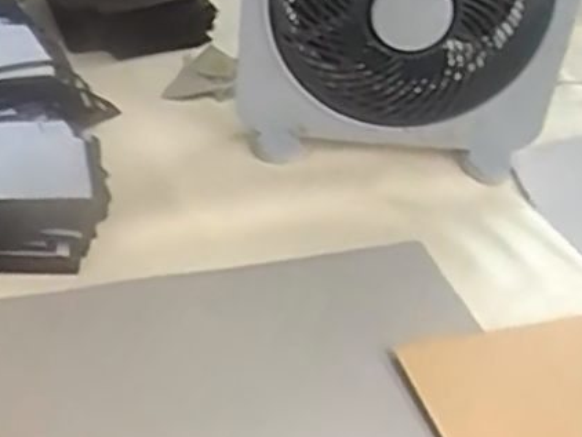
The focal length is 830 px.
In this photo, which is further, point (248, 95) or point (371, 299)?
point (248, 95)

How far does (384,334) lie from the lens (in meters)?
0.709

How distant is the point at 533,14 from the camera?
770 mm

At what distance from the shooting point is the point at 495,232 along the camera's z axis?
818 millimetres

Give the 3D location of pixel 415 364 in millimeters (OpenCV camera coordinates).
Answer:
(100, 117, 684)

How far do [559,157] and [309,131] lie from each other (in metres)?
0.263

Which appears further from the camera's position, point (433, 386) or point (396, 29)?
point (396, 29)

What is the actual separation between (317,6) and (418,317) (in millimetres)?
317

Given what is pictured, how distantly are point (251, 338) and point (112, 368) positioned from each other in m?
0.118

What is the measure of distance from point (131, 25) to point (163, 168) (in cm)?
25.6

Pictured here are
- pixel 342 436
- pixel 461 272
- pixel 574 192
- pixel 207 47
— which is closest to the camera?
pixel 342 436

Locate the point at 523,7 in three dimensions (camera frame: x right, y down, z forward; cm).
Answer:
(22.1, -20.1, 79.4)

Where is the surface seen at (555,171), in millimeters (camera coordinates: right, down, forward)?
(274, -49, 880)

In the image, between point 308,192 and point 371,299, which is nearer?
point 371,299

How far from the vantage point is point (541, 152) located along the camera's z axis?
89.1 cm

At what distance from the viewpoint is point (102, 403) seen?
661mm

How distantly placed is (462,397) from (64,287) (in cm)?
34.3

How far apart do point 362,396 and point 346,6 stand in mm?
364

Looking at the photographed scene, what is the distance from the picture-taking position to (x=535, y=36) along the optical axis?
2.543 ft

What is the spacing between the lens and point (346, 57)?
2.682 feet

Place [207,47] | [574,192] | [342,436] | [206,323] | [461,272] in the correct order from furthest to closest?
[207,47] → [574,192] → [461,272] → [206,323] → [342,436]

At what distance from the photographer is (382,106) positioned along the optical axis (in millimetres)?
838

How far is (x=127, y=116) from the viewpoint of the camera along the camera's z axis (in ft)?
3.017
